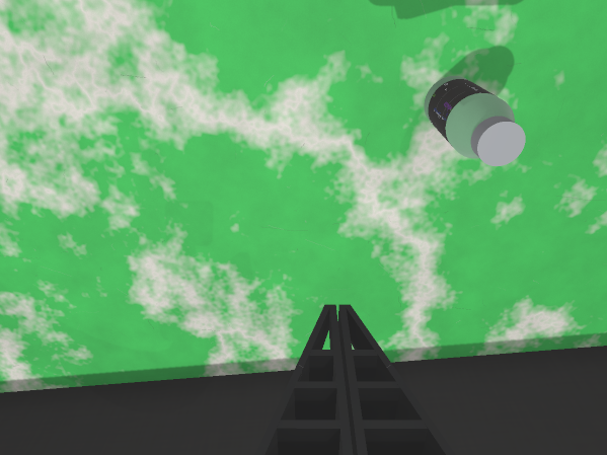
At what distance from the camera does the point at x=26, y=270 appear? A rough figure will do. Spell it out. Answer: four hundred sixty-nine millimetres
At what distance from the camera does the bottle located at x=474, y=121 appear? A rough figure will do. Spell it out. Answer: two hundred eighty-seven millimetres
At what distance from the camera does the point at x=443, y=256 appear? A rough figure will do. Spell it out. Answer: four hundred fifty-four millimetres
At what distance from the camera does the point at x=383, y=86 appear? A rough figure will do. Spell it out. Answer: three hundred sixty-nine millimetres
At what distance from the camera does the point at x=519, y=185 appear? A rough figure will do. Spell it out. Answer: four hundred thirteen millimetres
